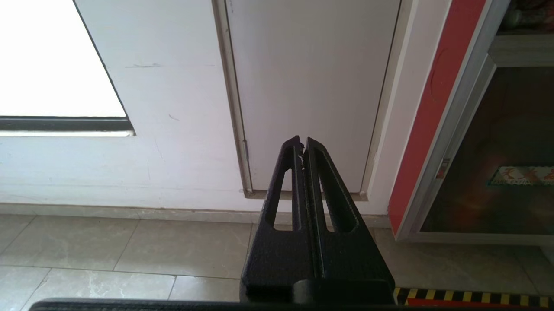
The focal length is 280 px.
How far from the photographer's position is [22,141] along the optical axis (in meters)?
1.218

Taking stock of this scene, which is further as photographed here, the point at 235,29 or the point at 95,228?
the point at 95,228

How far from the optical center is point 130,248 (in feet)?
4.393

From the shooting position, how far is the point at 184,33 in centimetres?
86.7

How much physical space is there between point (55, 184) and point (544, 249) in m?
2.314

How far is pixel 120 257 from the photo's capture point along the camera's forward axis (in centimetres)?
130.7

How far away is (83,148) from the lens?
121.2 cm

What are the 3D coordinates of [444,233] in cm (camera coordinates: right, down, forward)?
(65.3, 30.0, 108.0)

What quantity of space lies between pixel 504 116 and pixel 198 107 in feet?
3.147

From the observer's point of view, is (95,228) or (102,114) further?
(95,228)

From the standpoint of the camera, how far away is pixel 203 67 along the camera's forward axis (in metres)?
0.935

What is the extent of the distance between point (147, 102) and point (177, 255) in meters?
0.718

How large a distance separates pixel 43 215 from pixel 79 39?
43.67 inches

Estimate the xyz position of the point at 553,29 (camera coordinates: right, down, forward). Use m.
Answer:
(0.643, -0.297, 0.646)

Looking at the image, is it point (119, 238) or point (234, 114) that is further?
point (119, 238)

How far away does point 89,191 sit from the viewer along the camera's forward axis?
4.570 ft

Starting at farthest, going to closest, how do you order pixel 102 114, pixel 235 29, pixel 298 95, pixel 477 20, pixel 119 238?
pixel 119 238 > pixel 102 114 > pixel 298 95 > pixel 235 29 > pixel 477 20

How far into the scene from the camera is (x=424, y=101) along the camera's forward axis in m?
0.907

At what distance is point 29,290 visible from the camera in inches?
47.66

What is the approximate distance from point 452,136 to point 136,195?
1365 millimetres

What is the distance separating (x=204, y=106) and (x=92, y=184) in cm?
78.7

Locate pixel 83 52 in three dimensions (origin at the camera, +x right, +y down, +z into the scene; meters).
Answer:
(-0.707, -0.381, 1.002)

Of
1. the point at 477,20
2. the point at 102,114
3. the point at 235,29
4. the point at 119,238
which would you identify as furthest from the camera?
the point at 119,238
